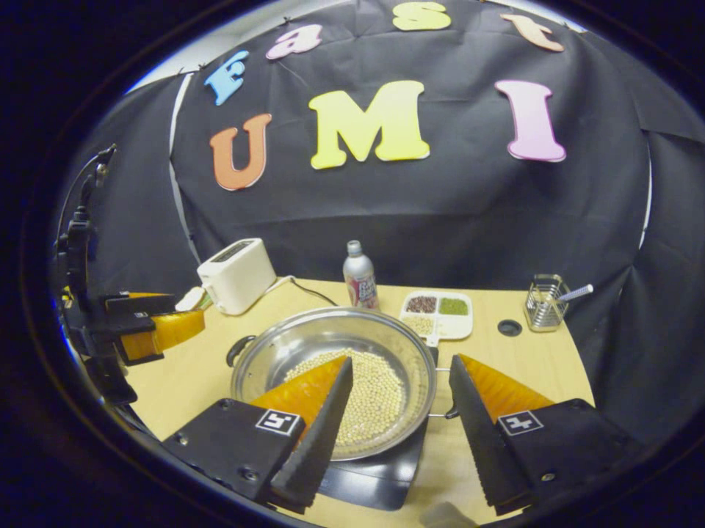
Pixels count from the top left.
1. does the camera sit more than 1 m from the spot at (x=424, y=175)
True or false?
False.
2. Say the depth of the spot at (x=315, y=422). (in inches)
About 3.0 in.
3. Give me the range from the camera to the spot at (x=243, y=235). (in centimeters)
About 90.0 cm.
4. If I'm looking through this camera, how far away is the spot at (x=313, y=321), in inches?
About 14.5 in.
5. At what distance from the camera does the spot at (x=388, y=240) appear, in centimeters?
About 70.5 cm.
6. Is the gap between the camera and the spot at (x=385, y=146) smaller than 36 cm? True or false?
False.
